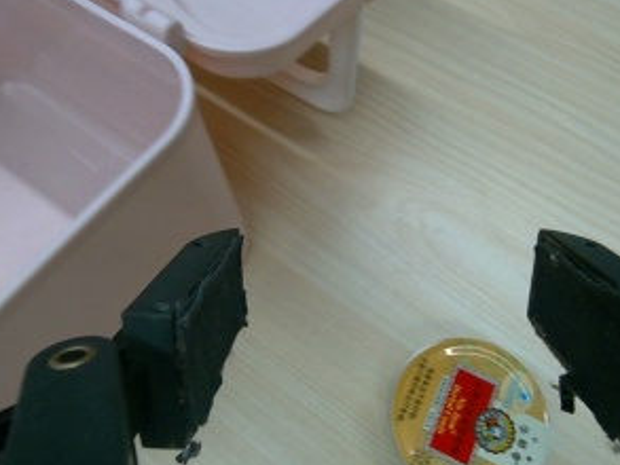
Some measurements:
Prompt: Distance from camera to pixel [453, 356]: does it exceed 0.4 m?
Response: no

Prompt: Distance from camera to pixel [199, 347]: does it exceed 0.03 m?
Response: yes

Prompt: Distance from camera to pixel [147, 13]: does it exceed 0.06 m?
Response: yes

